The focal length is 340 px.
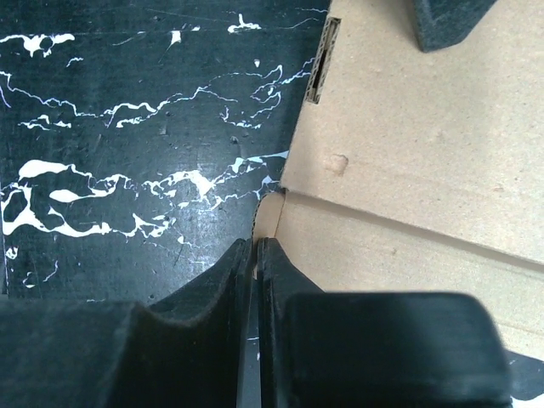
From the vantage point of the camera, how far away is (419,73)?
0.397 ft

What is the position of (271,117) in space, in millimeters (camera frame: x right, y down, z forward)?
(-1, -45, 168)

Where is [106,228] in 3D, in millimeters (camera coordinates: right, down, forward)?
(-87, 11, 174)

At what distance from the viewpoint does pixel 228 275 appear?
0.099 m

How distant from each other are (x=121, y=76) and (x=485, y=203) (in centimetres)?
17.6

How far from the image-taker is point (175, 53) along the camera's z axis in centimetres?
16.7

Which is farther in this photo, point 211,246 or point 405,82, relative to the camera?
point 211,246

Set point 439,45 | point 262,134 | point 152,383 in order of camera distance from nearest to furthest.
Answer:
1. point 152,383
2. point 439,45
3. point 262,134

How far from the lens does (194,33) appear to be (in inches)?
6.55

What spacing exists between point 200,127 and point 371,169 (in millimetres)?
89

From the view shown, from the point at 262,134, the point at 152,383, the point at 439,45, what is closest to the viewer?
the point at 152,383

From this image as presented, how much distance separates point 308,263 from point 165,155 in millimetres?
90

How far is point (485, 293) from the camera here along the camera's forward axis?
0.498ft

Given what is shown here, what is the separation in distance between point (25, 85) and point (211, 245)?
126mm

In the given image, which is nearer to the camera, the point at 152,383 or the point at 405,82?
the point at 152,383

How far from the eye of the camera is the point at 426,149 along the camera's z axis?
0.125m

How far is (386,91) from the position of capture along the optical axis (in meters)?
0.123

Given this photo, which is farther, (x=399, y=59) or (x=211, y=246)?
(x=211, y=246)

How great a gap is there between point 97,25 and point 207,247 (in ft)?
0.414

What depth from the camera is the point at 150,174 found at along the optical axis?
17.2 centimetres

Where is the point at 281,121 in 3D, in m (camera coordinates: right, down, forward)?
(0.005, -0.043, 0.168)

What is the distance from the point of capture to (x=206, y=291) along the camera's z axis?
85 mm

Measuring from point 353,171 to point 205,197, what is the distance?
3.13 inches
